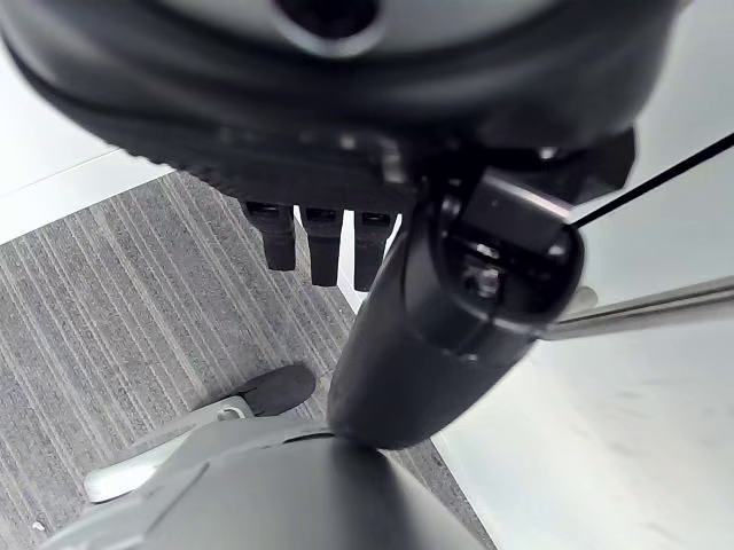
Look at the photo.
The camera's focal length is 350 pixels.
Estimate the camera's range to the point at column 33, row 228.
21.6 inches.

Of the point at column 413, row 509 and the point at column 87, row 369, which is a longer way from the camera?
That's the point at column 87, row 369.

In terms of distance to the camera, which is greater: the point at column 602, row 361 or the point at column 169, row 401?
I'd go with the point at column 169, row 401.

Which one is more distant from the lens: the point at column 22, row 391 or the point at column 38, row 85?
The point at column 22, row 391 is further away.

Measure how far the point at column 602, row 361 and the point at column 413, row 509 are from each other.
About 4.1 inches, straight-line.

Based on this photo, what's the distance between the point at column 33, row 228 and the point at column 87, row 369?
9.6 inches

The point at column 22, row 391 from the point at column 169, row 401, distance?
I'd say 8.3 inches.

